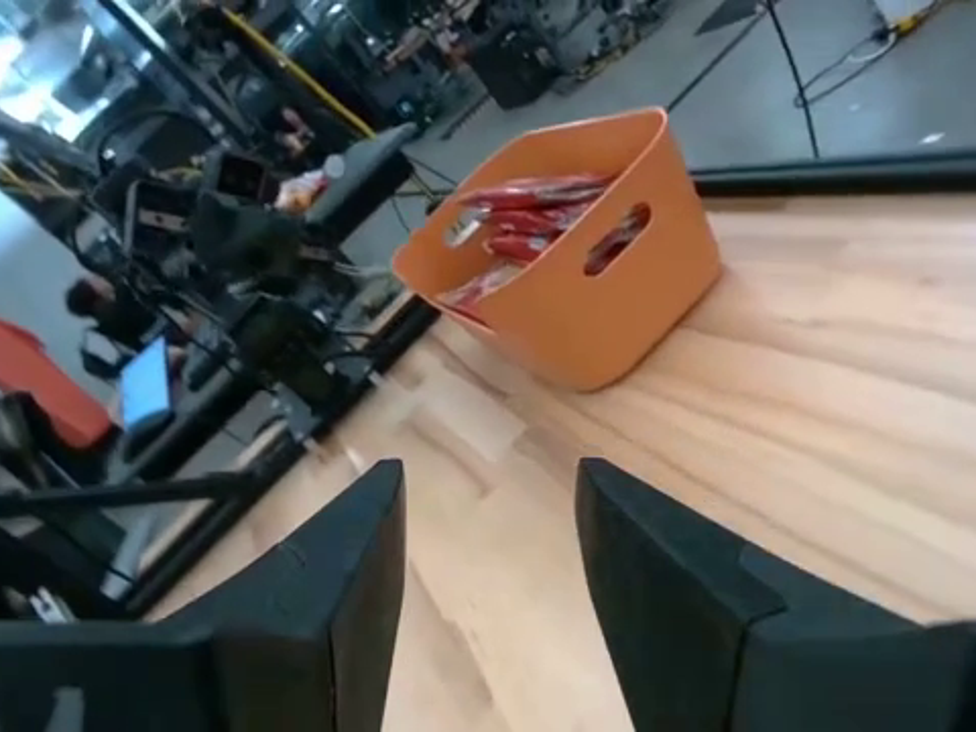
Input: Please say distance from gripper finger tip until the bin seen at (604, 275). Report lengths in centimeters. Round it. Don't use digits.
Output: thirty-four centimetres
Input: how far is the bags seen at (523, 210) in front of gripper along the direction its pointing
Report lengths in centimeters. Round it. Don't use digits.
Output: forty-two centimetres
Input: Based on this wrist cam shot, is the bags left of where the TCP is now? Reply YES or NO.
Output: NO
